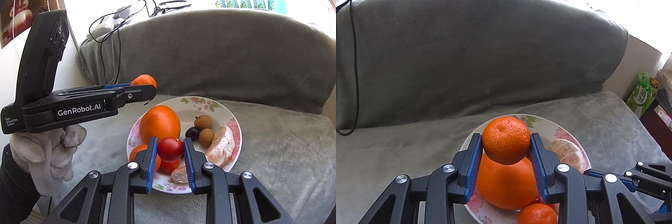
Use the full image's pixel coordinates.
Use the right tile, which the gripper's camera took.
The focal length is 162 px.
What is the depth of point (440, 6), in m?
0.156
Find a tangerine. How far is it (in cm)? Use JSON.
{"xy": [506, 141], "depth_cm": 10.5}
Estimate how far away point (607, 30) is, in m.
0.285
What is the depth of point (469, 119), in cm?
25.7
